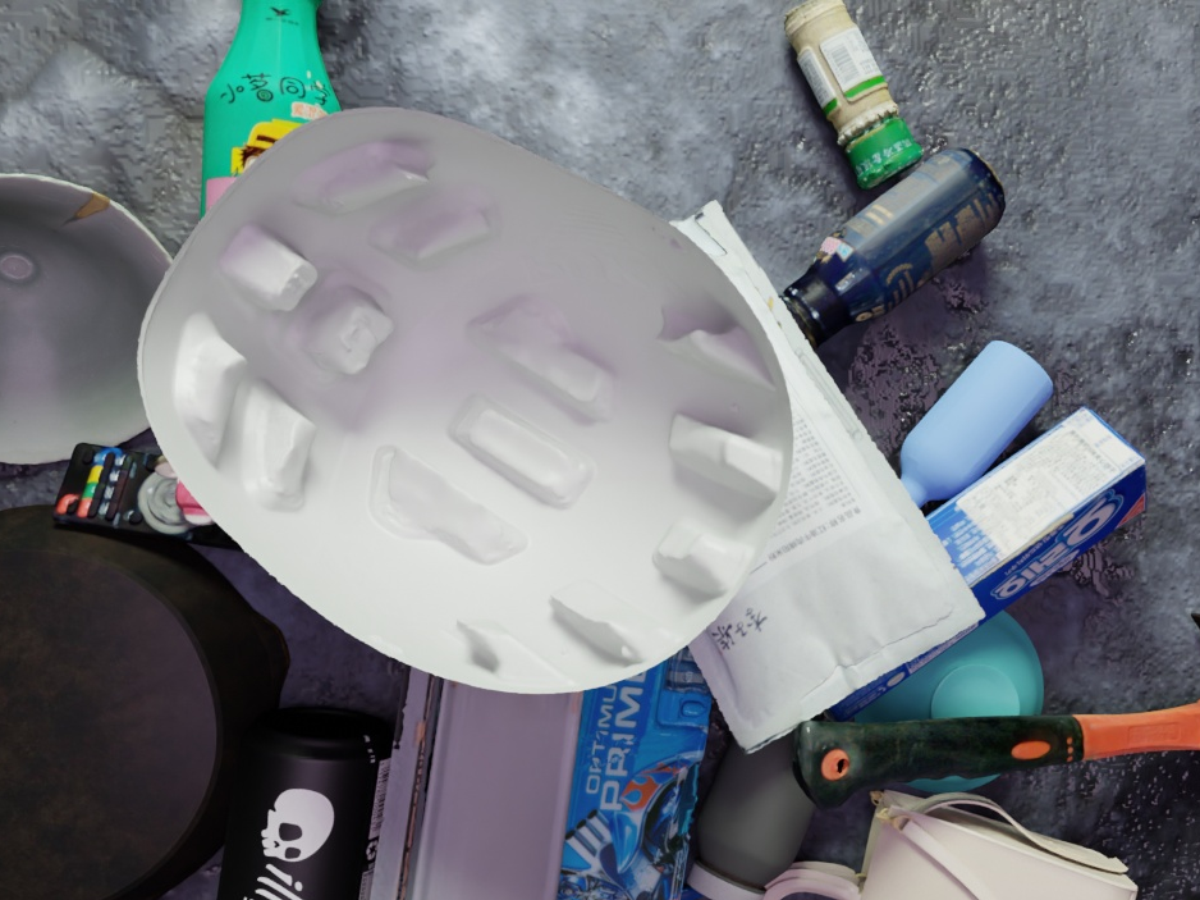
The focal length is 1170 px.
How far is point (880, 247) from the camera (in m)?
0.646
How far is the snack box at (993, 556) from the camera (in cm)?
67.2
